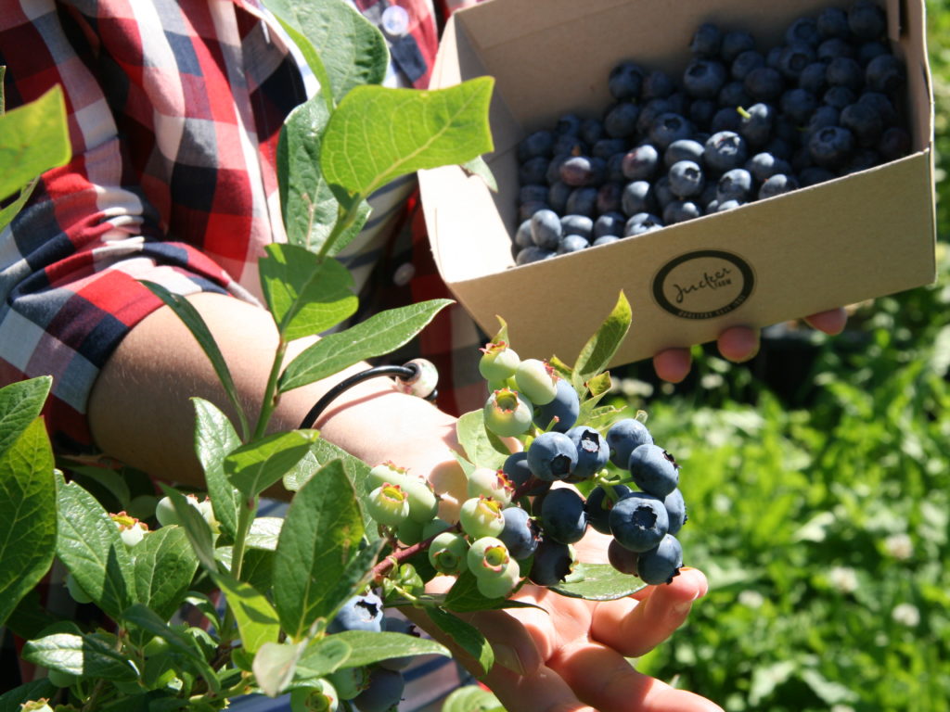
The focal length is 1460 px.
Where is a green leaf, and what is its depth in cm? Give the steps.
Location: (315, 548)
Opposite edges: (292, 637), (339, 463)
Size in the image = √((339 - 292)² + (637 - 463)²) = 180 px
True size ≈ 4.1 cm
Distance from the camera = focal length × true size / size in the image = 1460 × 4.1 / 180 = 33.3 cm
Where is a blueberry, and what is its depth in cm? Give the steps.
Location: (638, 521)
Opposite edges: (609, 527), (668, 514)
Size in the image = √((668 - 609)² + (527 - 514)²) = 60 px
True size ≈ 1.6 cm
Distance from the camera = focal length × true size / size in the image = 1460 × 1.6 / 60 = 38.9 cm
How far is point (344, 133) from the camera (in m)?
0.320
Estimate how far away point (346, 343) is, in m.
0.343
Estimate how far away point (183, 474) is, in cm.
58.2
